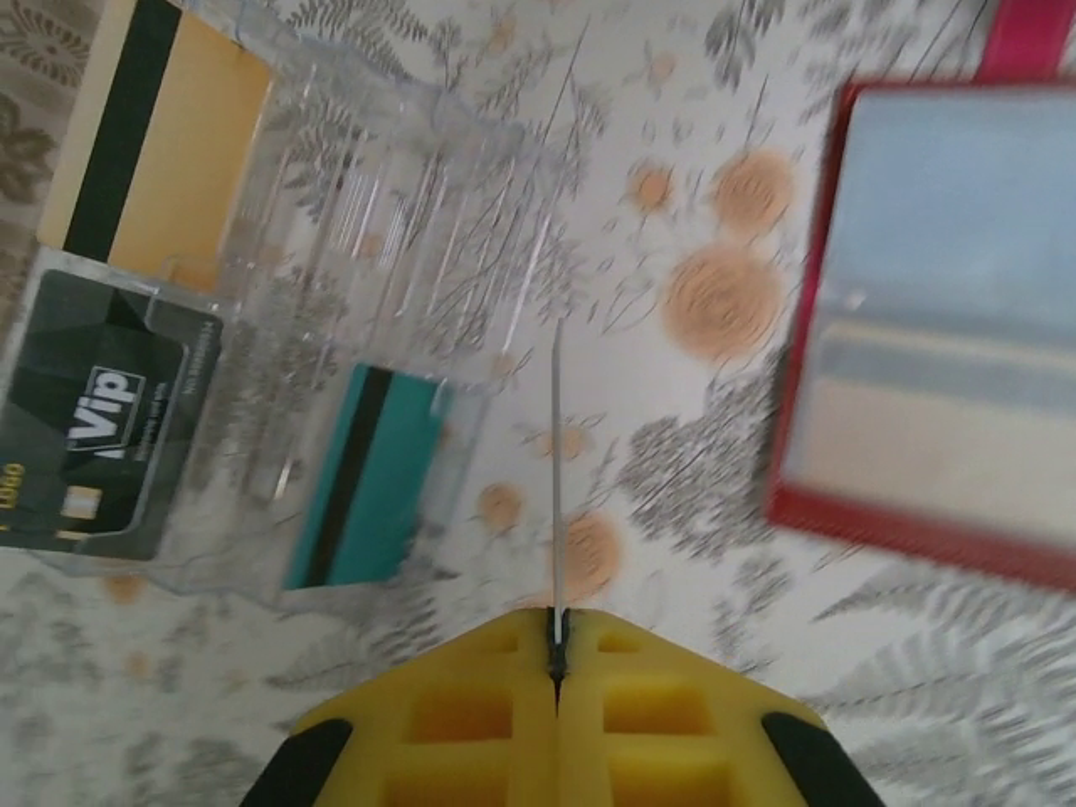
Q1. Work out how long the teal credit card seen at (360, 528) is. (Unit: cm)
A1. Roughly 8.5 cm at its longest.

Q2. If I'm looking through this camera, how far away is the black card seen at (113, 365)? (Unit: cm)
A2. Maybe 21.9 cm.

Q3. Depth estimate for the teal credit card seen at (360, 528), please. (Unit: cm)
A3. 25.2 cm or so.

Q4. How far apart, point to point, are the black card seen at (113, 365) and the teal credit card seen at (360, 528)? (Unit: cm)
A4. Best guess: 10.2 cm.

